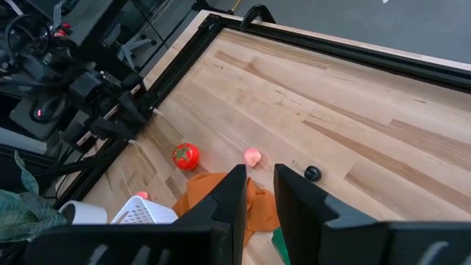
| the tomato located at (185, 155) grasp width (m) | 0.053 |
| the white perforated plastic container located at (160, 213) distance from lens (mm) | 400 |
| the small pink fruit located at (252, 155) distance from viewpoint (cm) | 41.9 |
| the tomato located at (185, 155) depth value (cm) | 47.1 |
